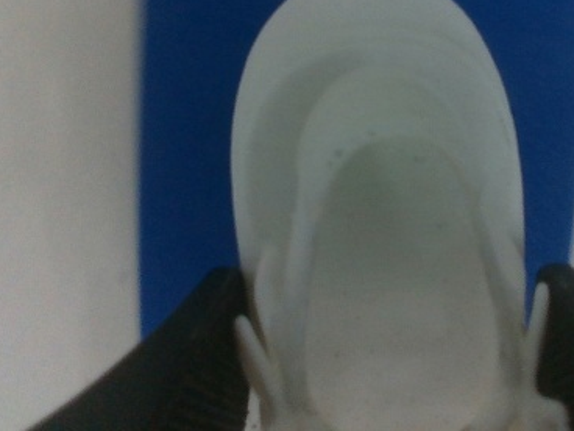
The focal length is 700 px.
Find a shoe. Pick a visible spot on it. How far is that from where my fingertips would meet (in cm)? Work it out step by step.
Where the fingertips would meet: pixel (394, 323), depth: about 11.9 cm
Shoe: pixel (373, 103), depth: about 13.8 cm
Ahead = object depth - fingertip depth = 13.8 - 11.9 = 1.9 cm
Right of the fingertips: about -0.4 cm
Down from the fingertips: about -3.8 cm
Distance = sqrt(ahead^2 + right^2 + down^2) = sqrt(1.9^2 + (-0.4)^2 + (-3.8)^2) = 4.3 cm
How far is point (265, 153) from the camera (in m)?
0.142
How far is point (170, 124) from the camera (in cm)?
14.9
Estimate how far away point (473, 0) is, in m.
0.141
